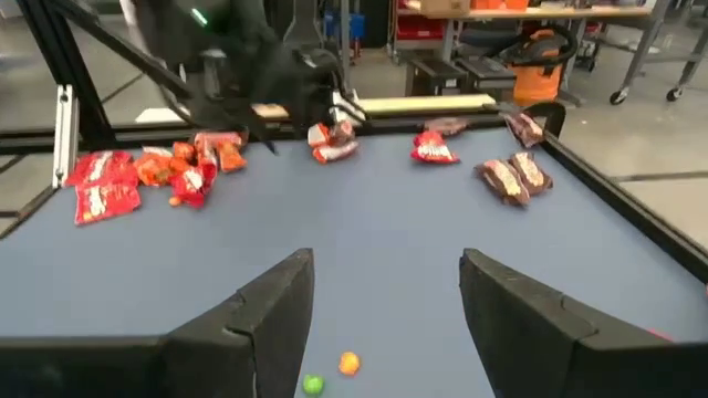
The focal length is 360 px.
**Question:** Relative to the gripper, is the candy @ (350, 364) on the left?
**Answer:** yep

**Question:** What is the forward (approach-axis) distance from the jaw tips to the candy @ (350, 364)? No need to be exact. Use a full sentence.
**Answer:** The axial distance from the jaws to the candy @ (350, 364) is 12 centimetres.

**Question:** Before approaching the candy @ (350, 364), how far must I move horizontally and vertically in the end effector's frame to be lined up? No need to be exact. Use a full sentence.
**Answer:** To center the candy @ (350, 364) on the tool axis, the gripper moves 2 centimetres to the left and 16 centimetres down.

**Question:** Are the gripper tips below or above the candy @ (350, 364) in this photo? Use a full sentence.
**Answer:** The gripper tips appear above the candy @ (350, 364) in the photo.

